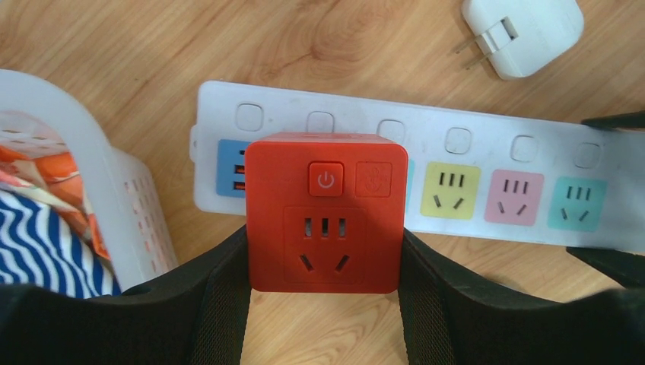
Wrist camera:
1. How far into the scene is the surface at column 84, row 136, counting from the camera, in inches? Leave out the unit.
4.6
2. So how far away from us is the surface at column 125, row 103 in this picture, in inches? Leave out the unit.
8.5
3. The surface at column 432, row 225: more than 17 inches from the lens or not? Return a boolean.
False
